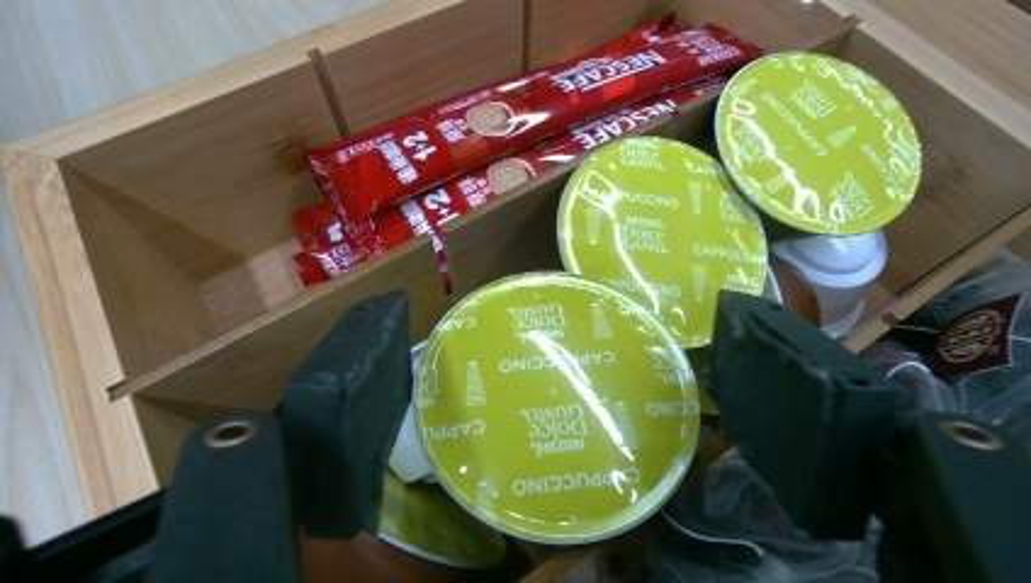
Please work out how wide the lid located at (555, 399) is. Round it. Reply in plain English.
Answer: Best guess: 5cm.
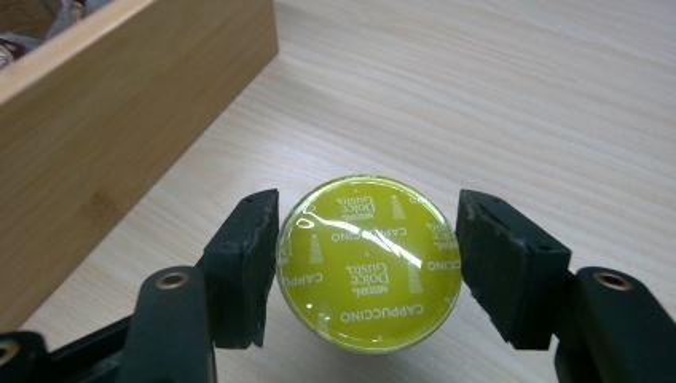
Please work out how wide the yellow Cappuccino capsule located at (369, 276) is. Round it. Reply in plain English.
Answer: Best guess: 5cm.
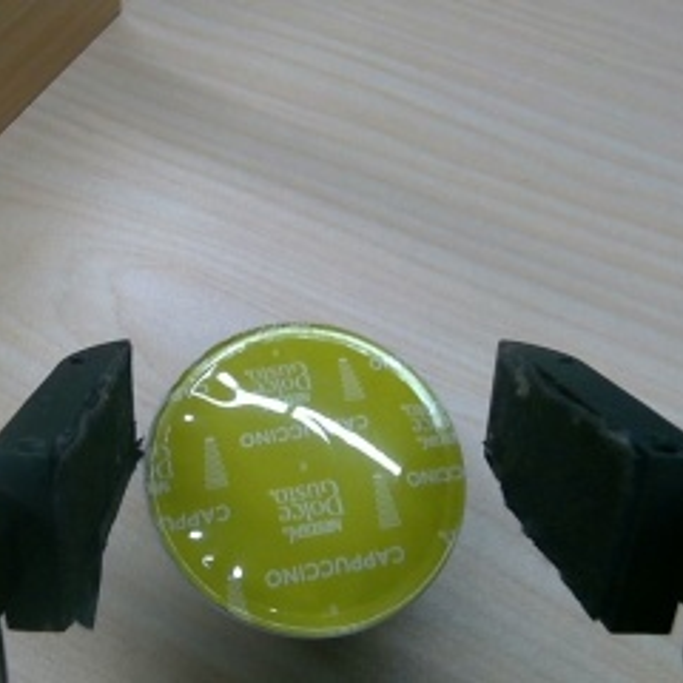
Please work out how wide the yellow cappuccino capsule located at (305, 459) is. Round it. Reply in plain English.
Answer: Best guess: 4cm.
